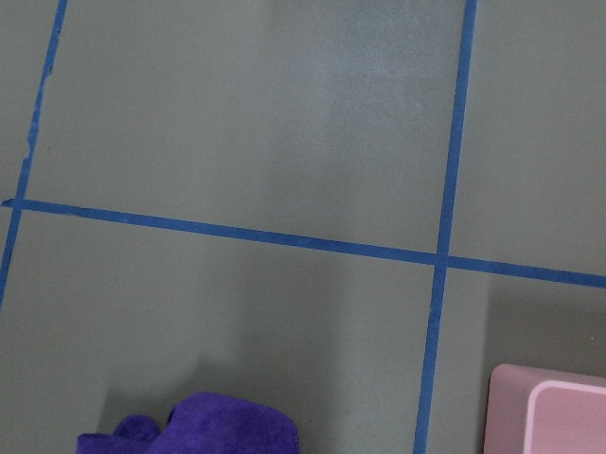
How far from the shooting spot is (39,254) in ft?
1.37

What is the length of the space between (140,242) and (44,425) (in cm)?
18.8

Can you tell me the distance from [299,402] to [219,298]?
0.378ft

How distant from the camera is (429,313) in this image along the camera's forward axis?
0.38 m

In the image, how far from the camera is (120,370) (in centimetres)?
39.9

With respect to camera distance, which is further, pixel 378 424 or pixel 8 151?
pixel 8 151

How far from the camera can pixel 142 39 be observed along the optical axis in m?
0.43

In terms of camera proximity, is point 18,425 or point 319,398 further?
point 18,425

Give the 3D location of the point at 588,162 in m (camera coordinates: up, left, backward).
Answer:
(0.054, -0.244, -0.375)

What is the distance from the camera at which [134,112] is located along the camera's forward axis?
1.391ft

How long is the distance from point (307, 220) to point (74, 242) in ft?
0.73

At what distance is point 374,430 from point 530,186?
248 mm

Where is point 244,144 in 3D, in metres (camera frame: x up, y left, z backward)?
(0.076, 0.055, -0.409)

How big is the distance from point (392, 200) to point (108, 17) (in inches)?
13.25

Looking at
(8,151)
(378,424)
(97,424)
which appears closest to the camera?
(378,424)

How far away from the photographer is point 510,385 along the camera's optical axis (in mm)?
306

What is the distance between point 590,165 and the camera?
374 mm

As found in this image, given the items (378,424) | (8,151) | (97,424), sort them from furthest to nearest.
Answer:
(8,151)
(97,424)
(378,424)

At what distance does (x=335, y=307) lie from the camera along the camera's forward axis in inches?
15.13

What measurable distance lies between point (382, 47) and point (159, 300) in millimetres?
310

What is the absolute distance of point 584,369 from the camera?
358mm

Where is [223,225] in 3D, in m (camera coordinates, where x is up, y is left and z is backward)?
(0.000, 0.074, -0.403)

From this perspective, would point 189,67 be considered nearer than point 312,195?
No
